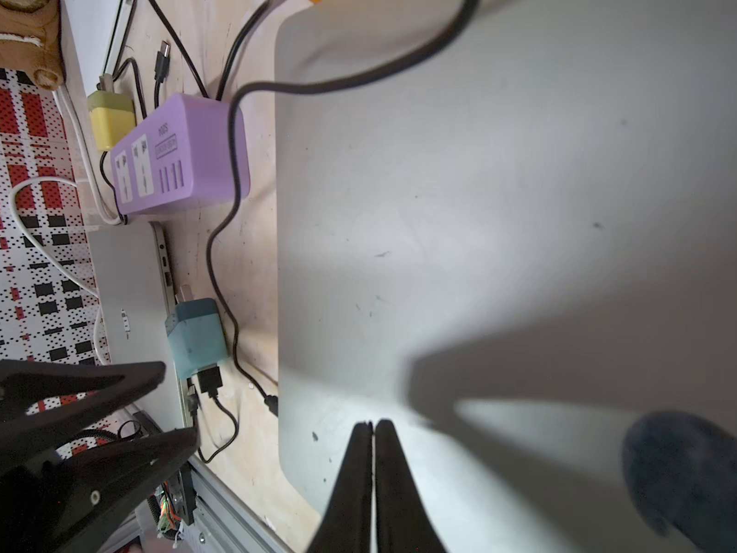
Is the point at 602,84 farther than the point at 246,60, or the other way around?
the point at 246,60

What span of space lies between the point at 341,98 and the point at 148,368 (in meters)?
0.15

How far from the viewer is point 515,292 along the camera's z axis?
0.08 meters

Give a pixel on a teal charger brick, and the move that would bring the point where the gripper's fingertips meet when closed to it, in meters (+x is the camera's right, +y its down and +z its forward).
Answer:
(197, 338), offset (-0.121, -0.009, 0.122)

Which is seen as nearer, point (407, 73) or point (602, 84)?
point (602, 84)

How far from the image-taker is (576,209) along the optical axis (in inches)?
2.74

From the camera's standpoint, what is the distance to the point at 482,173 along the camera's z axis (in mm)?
81

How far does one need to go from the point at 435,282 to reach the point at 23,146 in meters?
0.77

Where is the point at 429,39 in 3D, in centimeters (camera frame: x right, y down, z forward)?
(1.7, -6.1, 8.5)

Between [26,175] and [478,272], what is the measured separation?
0.78 metres

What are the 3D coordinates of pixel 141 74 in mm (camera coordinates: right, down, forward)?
(-196, -162, 264)

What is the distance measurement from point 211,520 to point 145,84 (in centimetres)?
39.2

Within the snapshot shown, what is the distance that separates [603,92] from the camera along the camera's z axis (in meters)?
0.06

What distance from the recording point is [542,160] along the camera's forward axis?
2.84 inches

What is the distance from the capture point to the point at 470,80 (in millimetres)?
79

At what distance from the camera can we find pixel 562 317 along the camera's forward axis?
0.07 metres

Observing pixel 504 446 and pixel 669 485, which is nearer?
pixel 669 485

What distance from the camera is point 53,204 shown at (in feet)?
1.81
